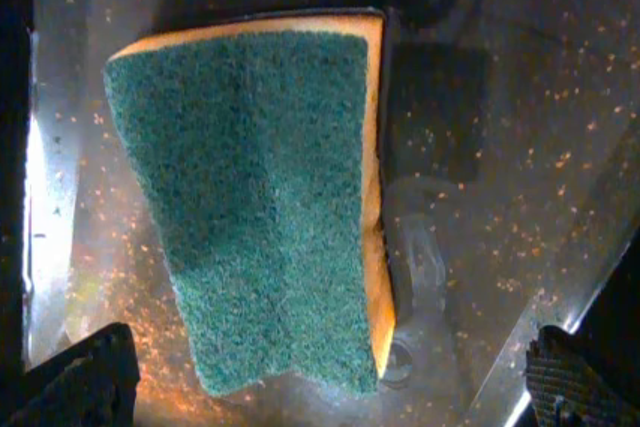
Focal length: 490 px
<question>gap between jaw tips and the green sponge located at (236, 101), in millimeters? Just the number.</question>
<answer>53</answer>
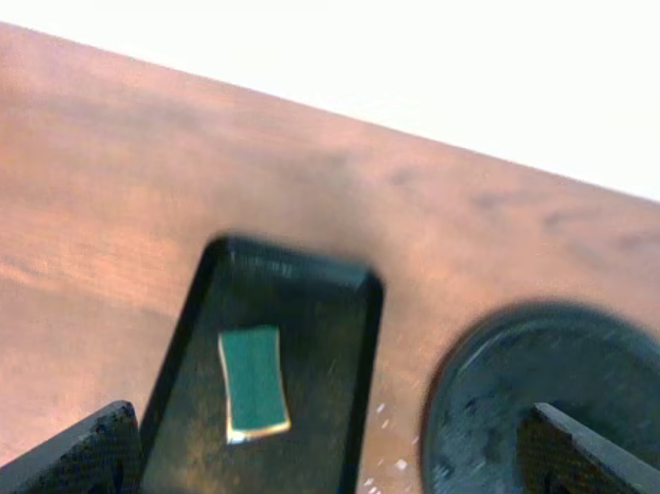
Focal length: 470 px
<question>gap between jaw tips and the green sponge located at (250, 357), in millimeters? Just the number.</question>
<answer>350</answer>
